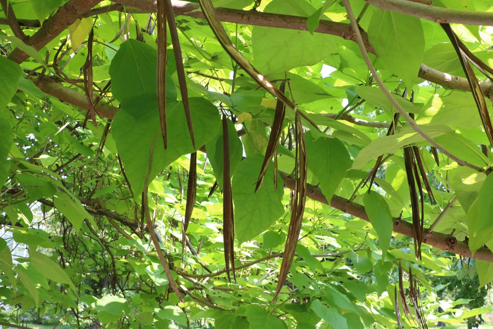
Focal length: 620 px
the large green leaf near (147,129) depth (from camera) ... 107.9 cm
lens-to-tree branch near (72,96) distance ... 175.0 cm
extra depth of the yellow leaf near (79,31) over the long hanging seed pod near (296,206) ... 45.6 cm
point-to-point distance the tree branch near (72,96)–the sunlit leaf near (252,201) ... 75.9 cm
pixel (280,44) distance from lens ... 124.6 cm
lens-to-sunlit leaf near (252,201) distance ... 125.3 cm
